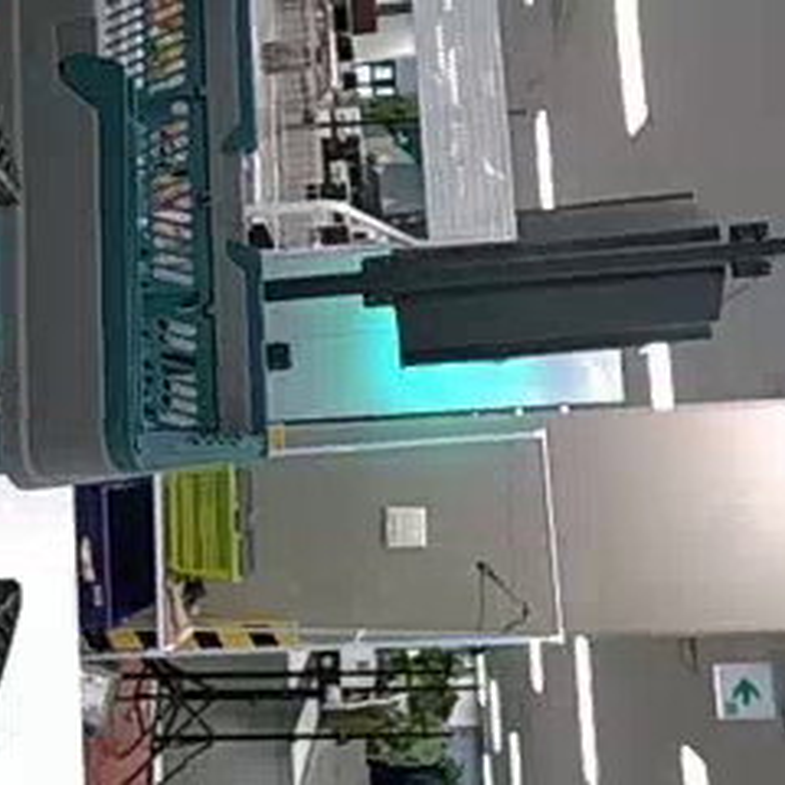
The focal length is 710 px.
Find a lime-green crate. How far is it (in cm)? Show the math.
Position in the image: (207, 524)
Edges: (166, 526), (238, 522)
Size in pixels = √((238 - 166)² + (526 - 522)²) = 72 px
Real size ≈ 21.2 cm
Depth = focal length · real size / size in pixels = 710 · 21.2 / 72 = 209.1 cm
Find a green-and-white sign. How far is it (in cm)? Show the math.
Position in the image: (747, 691)
Edges: (714, 691), (780, 691)
Size in pixels = 780 - 714 = 66 px
Real size ≈ 25.7 cm
Depth = focal length · real size / size in pixels = 710 · 25.7 / 66 = 276.5 cm
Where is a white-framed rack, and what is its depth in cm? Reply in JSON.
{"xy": [547, 541], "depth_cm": 216.4}
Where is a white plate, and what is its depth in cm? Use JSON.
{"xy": [407, 528], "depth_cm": 226.0}
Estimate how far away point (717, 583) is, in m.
2.115
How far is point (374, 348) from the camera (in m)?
2.329
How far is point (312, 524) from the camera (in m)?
2.310
